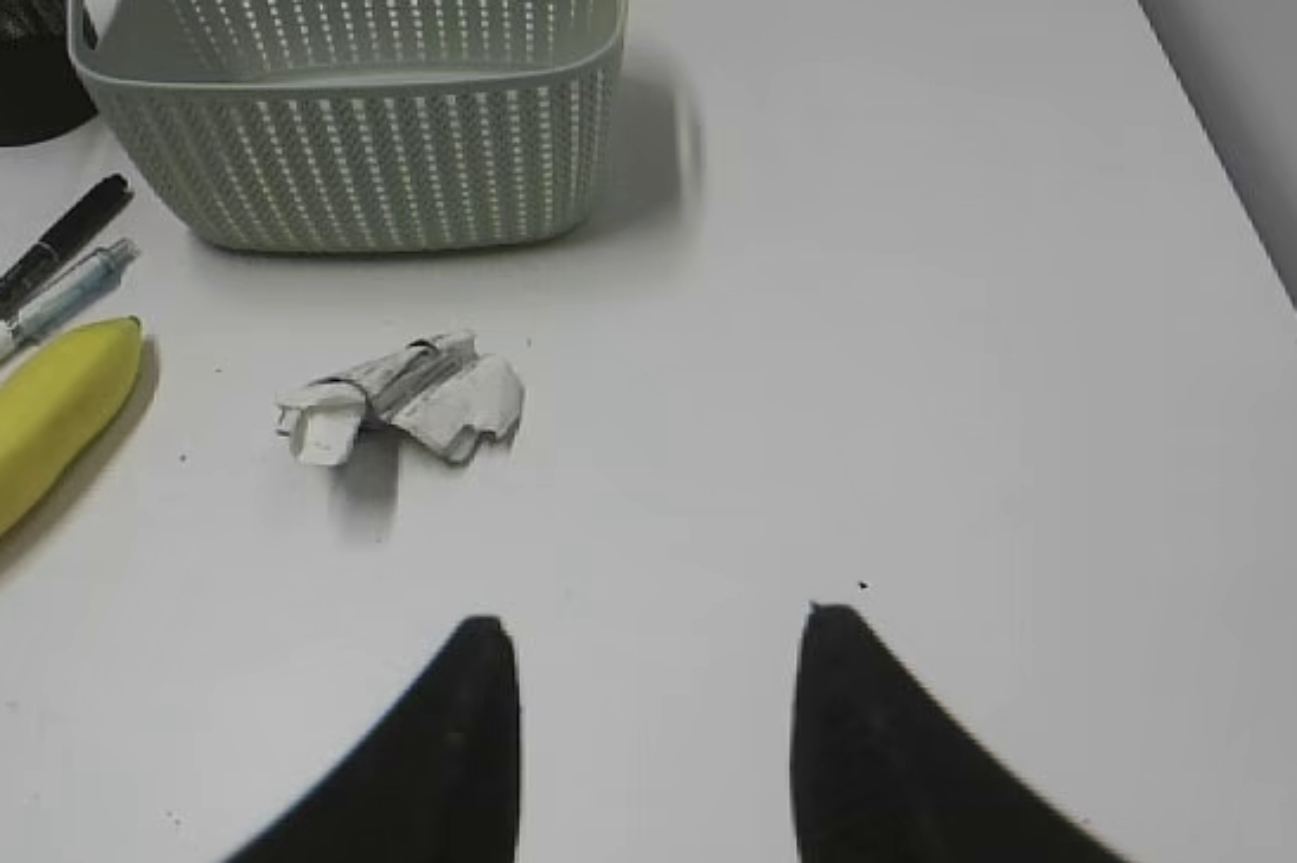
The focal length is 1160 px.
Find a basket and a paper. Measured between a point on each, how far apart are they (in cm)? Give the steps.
Basket: pixel (314, 91), depth ≈ 41.3 cm
Paper: pixel (456, 397), depth ≈ 43.9 cm
Gap across the image ≈ 11.6 cm
Depth gap = 43.9 - 41.3 = 2.6 cm
Straight-line distance = sqrt(gap across the image^2 + depth gap^2) = sqrt(11.6^2 + 2.6^2) = 11.9 cm
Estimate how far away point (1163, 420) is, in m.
0.435
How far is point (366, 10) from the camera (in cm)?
53.2
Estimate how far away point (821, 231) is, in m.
0.502
